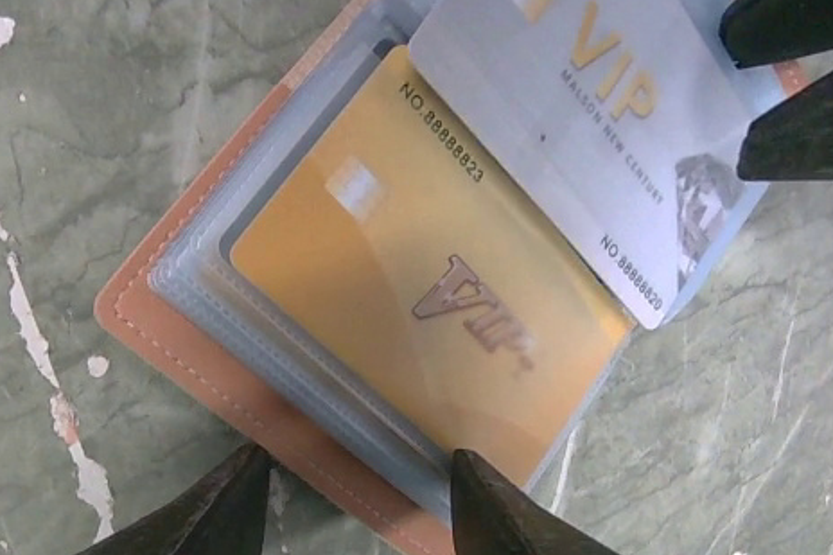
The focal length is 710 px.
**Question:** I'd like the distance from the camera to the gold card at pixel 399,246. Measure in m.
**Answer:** 0.140 metres.

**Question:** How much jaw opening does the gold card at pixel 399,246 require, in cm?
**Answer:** 5.2 centimetres.

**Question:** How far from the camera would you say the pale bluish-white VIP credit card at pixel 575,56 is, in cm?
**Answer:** 13.8 centimetres.

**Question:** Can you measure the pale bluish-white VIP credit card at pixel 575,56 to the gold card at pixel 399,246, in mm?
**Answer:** 51 millimetres.

